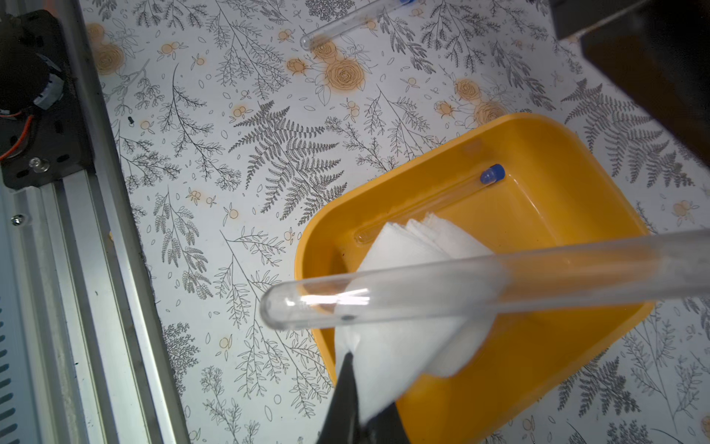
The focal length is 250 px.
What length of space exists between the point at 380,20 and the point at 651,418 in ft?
1.500

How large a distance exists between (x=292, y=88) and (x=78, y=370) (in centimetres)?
30.4

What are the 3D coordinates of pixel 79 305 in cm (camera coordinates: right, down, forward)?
(-24.1, 6.5, 21.4)

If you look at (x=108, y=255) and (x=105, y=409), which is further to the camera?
(x=108, y=255)

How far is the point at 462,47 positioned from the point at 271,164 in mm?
262

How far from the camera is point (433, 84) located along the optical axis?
0.286 m

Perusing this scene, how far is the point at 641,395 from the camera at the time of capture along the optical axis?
21.6 centimetres

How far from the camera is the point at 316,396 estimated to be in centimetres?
20.4

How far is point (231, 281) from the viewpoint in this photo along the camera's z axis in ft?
0.733

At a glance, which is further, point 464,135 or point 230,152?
point 230,152

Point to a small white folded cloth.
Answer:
[403, 354]

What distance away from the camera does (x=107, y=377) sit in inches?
7.96

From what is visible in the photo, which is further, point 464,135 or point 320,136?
point 320,136

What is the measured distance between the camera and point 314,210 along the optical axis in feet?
0.799

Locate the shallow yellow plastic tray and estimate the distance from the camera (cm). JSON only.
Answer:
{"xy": [403, 169], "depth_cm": 18.3}

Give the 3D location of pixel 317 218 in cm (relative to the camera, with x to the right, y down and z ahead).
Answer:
(-2.8, -0.3, 17.2)

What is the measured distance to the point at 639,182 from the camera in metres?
0.266

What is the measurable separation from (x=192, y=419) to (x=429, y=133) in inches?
12.71

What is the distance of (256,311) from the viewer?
21.8 centimetres
